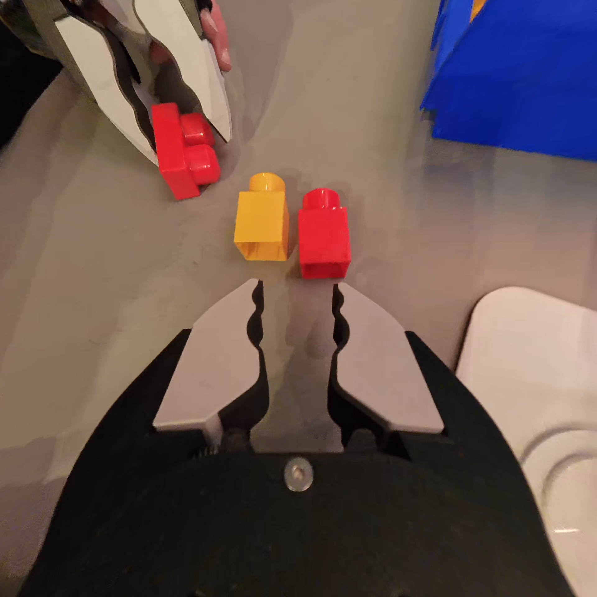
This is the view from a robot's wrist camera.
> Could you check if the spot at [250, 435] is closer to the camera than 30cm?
Yes
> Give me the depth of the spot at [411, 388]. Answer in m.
It's about 0.072m away.
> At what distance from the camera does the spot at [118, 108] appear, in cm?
Close to 18.1cm.
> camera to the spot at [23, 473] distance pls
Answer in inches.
Its depth is about 6.4in.
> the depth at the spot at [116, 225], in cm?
Somewhere near 20.6cm.
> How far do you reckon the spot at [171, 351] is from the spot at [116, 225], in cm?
That's roughly 18.1cm.
